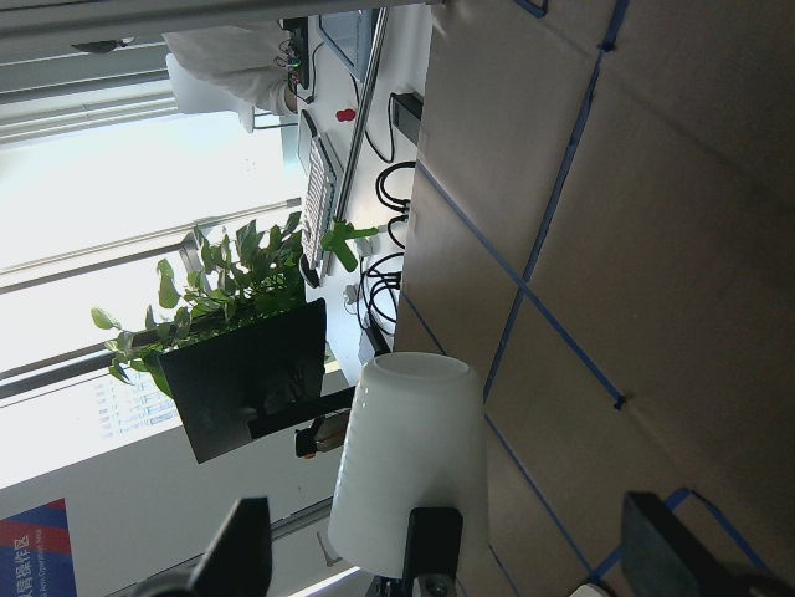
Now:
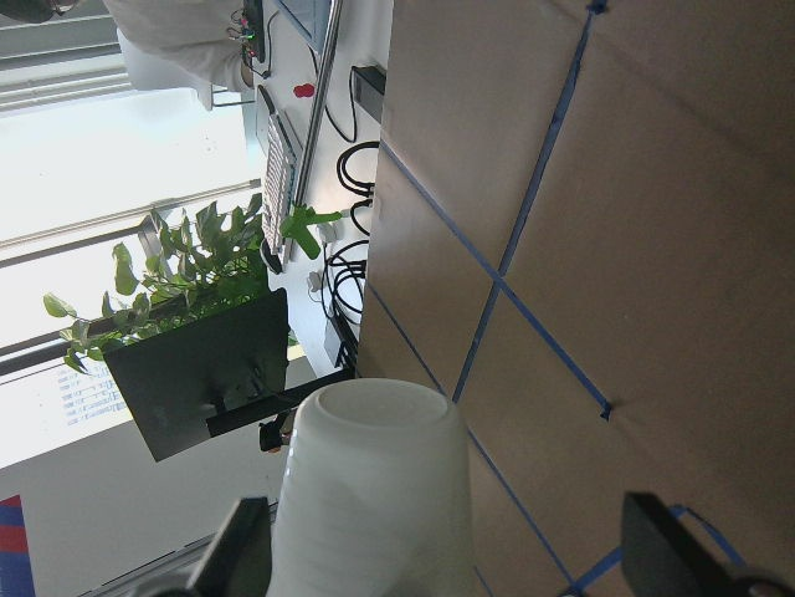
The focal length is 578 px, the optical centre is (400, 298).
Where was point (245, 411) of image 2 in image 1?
[284, 415]
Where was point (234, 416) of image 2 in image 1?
[273, 419]
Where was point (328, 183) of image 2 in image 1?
[366, 200]
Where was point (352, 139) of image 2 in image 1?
[389, 160]
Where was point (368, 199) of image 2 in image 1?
[404, 215]
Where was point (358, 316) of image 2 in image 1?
[392, 325]
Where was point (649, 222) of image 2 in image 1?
[653, 230]
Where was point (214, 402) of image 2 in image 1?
[255, 406]
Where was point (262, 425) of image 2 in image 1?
[298, 432]
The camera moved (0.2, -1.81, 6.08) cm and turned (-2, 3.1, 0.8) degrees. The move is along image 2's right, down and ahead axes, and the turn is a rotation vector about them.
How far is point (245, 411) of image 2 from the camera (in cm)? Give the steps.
Same point in image 1: (284, 415)
Lens distortion: small
With the camera's turn undone = (284, 415) rotated by (2, -3.1, -0.8) degrees = (253, 397)
Parallax in y = 397 - 411 = -14 px
Pixels from centre = 397 - 298 = 99 px
Depth = (focal length · move down - pixels from centre · move ahead) / parallax = (578 · (-1.81) - 99 · 6.08) / (-14) = (-1046.18 - 601.92) / (-14) = -1648.1 / (-14) = 117.7 cm
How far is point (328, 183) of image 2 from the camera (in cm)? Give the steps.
Same point in image 1: (366, 200)
Lens distortion: small
With the camera's turn undone = (366, 200) rotated by (2, -3.1, -0.8) degrees = (333, 179)
Parallax in x = 333 - 328 = 5 px, too small to triangulate
Depth ≈ 107.5 cm
